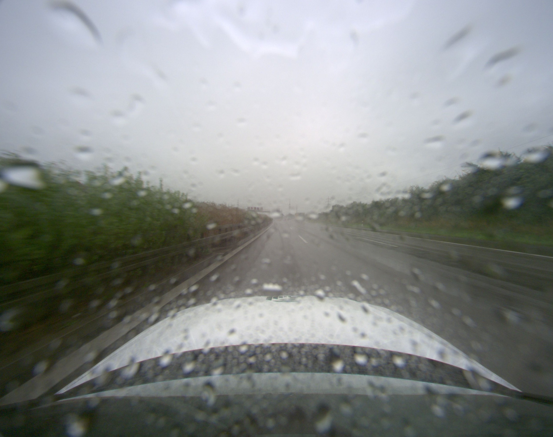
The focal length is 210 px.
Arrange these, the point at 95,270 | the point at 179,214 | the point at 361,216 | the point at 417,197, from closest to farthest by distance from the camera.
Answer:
1. the point at 95,270
2. the point at 179,214
3. the point at 417,197
4. the point at 361,216

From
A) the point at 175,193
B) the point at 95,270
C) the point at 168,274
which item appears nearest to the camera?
the point at 95,270

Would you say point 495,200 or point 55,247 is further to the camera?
point 495,200

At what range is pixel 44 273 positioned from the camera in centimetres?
282

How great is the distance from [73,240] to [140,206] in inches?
65.8

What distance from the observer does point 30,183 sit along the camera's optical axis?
267cm

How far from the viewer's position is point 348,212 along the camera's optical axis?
56425 mm

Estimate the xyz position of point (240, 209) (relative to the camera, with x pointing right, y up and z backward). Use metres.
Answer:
(-3.67, 0.74, -19.05)

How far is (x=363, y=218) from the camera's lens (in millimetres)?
44998

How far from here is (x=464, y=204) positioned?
70.7 feet

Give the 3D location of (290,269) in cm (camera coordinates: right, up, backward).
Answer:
(32, -155, -626)

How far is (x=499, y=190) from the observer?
1816 cm

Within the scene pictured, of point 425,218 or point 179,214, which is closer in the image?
point 179,214

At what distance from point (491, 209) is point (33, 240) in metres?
27.5

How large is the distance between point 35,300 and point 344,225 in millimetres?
44909

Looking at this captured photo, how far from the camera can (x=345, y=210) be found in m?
58.1

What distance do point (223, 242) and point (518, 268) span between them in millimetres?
11992

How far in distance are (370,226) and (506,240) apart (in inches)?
795

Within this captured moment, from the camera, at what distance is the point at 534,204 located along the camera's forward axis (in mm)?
15996

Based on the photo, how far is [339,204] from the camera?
68823 millimetres

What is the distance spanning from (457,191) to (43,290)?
1234 inches

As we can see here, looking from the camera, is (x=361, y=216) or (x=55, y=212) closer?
(x=55, y=212)

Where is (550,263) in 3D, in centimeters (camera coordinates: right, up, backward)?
(844, -143, -647)
